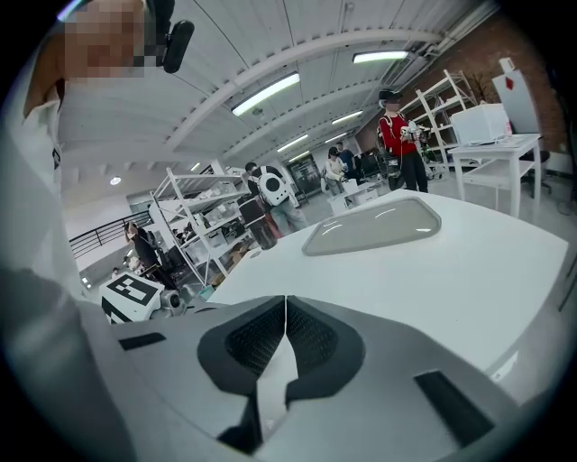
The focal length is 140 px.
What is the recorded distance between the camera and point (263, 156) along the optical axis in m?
4.905

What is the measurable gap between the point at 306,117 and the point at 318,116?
0.562 metres

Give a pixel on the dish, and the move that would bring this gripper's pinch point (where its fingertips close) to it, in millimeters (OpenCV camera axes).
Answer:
(375, 225), offset (251, -65, 237)

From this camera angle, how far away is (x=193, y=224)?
1.546 meters

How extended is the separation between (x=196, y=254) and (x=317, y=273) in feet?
7.182

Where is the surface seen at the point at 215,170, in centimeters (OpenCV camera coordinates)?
(-201.6, -163.3, 333.8)

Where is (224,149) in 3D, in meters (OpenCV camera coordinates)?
(-1.852, -2.311, 3.412)

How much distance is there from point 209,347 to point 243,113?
3557 mm

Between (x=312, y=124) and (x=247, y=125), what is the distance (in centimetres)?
267.4

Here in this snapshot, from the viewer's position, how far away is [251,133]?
10.945ft

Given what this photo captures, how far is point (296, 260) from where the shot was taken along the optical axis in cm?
40.0

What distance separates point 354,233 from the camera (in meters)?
0.365

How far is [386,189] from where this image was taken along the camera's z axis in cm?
311.6

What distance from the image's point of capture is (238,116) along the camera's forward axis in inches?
93.69

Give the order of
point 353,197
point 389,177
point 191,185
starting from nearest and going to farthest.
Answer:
point 389,177
point 191,185
point 353,197

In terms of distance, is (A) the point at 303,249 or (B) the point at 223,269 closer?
(A) the point at 303,249

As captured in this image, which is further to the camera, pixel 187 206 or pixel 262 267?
pixel 187 206

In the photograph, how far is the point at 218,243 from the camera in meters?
1.964
